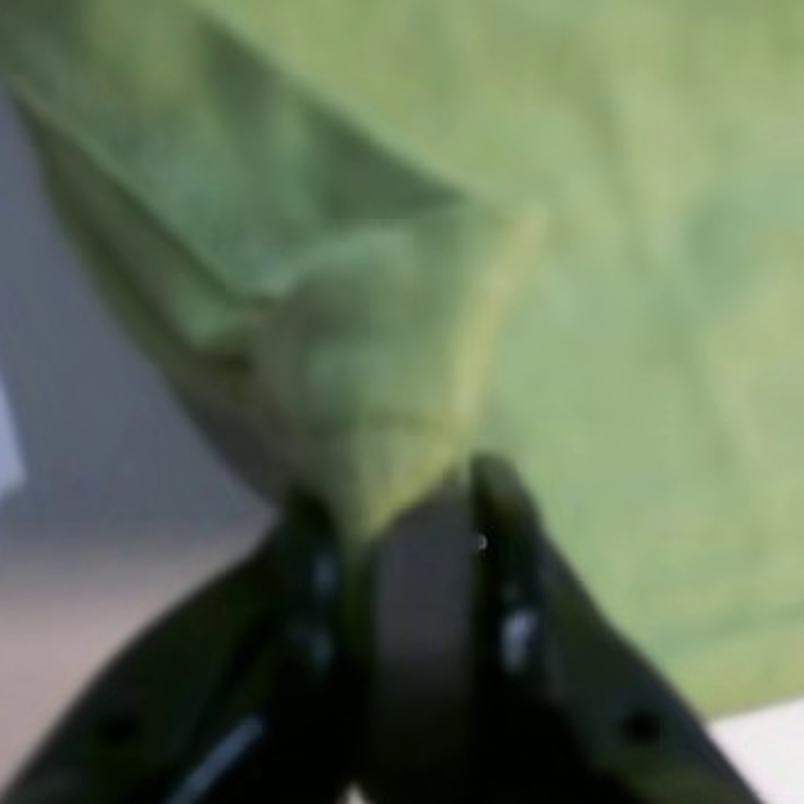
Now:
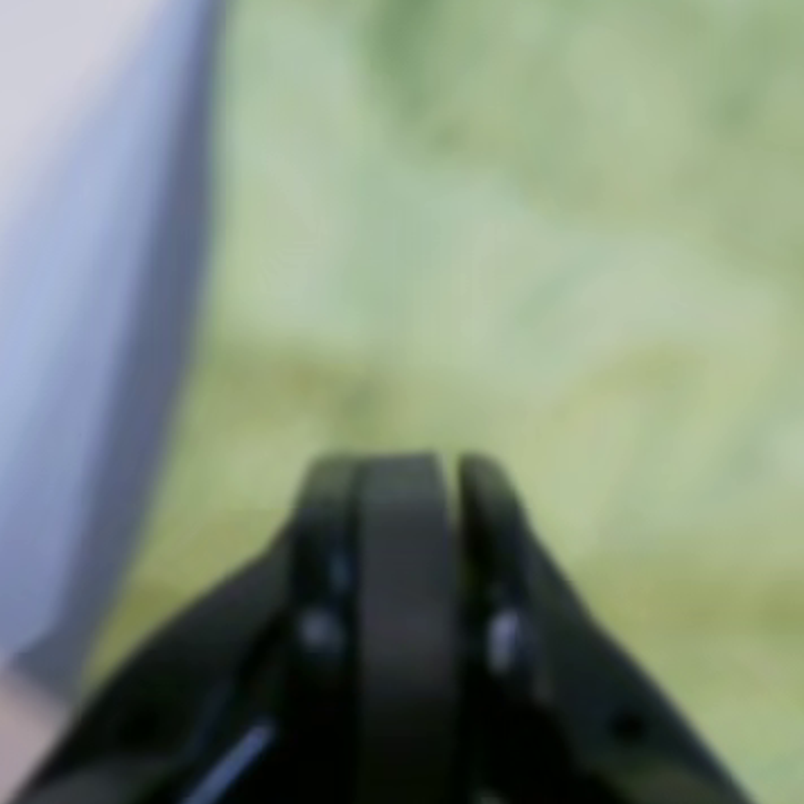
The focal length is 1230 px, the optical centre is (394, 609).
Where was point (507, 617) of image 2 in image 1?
on the gripper
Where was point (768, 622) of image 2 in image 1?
out of view
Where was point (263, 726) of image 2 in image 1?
on the gripper
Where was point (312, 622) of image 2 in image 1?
on the gripper
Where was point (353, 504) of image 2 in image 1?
on the gripper
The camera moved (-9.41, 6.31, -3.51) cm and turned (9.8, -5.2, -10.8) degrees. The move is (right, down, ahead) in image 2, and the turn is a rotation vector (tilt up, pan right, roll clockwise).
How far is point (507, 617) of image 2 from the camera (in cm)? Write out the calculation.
Same point in image 1: it moves with the camera, so can't triangulate
Estimated depth ~ 9.8 cm
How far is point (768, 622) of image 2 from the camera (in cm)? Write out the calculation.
Same point in image 1: out of view, so can't triangulate
Estimated depth ~ 18.9 cm
